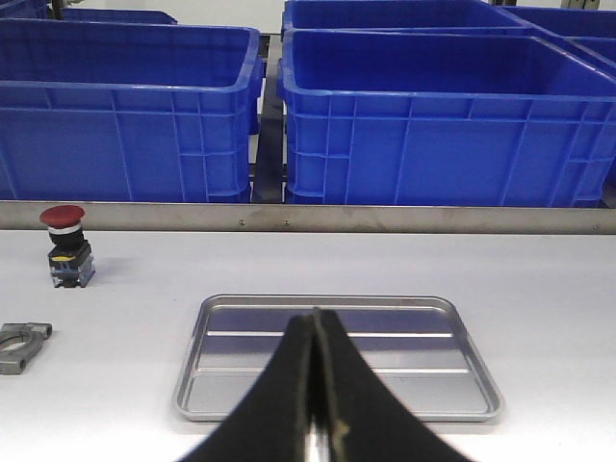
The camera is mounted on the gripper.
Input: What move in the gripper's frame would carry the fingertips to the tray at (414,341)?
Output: right 9.0 cm, down 17.3 cm and forward 25.3 cm
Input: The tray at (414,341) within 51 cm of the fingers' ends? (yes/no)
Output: yes
